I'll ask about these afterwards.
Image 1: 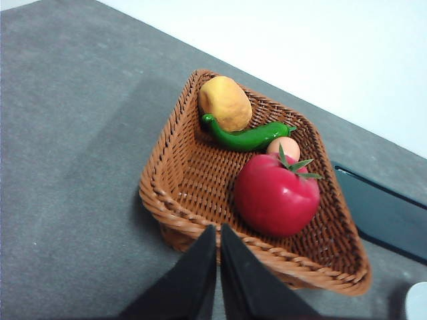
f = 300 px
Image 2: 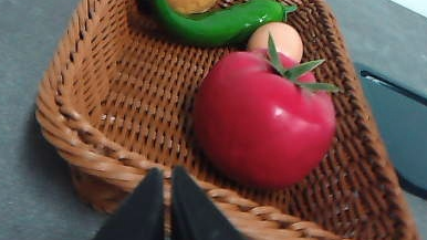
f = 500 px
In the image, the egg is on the right.
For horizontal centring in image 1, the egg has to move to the left.
